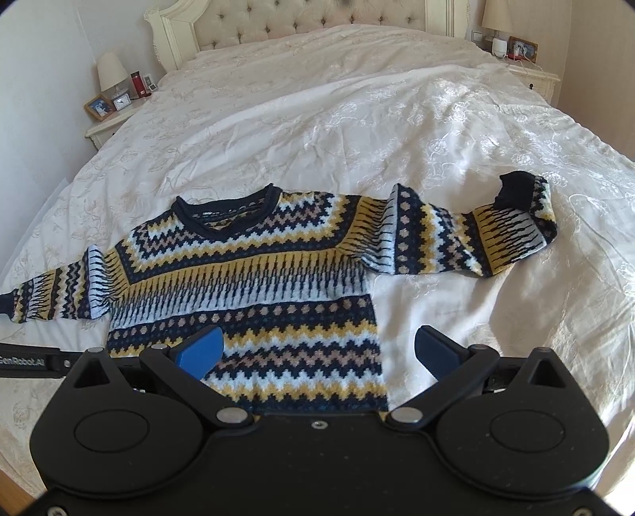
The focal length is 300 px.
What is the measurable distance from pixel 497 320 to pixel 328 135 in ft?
1.491

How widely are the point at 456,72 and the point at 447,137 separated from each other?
508mm

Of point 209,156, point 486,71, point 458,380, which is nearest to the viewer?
point 458,380

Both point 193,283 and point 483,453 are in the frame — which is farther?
point 193,283

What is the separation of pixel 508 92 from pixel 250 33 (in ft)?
4.169

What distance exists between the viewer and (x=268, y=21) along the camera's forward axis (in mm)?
1119

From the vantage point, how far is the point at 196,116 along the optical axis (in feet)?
2.506

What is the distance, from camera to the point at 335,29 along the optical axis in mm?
1023

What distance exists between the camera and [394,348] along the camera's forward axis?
0.295 m

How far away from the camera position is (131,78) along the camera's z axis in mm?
1209

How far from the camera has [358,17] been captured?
1105 millimetres

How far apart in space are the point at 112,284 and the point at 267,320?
0.948 feet

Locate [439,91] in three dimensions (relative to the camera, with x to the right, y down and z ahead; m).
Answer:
(0.335, -0.489, 0.687)

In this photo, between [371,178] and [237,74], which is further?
[237,74]

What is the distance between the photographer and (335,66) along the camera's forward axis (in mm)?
885

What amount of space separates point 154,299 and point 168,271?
5.0cm

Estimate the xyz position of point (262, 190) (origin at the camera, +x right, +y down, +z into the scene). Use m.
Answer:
(-0.098, -0.121, 0.473)

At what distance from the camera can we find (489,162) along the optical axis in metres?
0.462

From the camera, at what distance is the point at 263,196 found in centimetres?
46.1

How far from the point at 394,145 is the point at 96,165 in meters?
0.845

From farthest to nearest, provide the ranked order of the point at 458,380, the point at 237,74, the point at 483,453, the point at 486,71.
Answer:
the point at 237,74 → the point at 486,71 → the point at 458,380 → the point at 483,453

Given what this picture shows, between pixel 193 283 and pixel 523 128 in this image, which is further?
pixel 523 128

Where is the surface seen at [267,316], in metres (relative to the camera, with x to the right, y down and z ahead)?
(-0.063, 0.061, 0.335)
